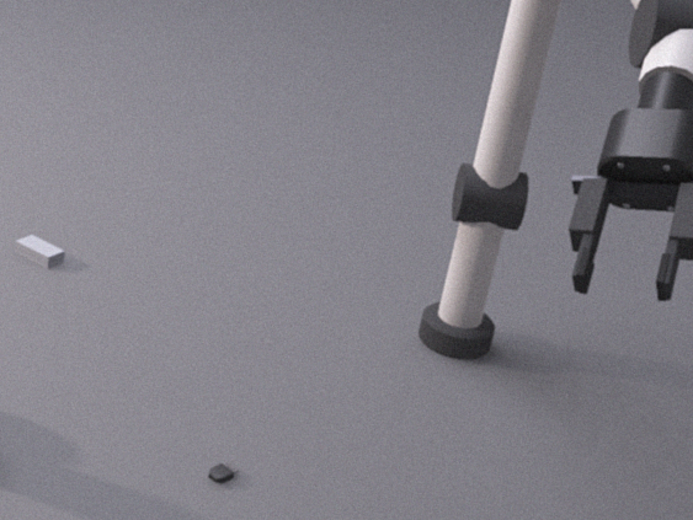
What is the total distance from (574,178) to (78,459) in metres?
0.543

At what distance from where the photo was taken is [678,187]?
95.1 centimetres

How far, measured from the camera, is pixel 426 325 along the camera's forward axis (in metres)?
1.503

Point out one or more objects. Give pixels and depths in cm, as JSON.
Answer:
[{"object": "block", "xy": [40, 251], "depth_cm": 152.0}, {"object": "plug", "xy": [223, 472], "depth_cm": 119.4}]

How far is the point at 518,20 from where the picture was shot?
134.9 cm

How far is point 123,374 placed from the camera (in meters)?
1.335

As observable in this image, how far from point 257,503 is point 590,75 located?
1823 millimetres

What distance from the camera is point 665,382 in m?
1.538

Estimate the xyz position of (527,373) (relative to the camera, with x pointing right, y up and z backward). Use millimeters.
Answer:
(216, -135, -1498)

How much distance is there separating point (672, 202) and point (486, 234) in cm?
47.9

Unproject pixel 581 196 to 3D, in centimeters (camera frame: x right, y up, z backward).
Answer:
(18.0, 4.9, -96.2)

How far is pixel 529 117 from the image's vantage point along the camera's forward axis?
1.397 m

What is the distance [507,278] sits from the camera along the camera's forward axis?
1.732 m

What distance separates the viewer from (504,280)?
5.651 feet
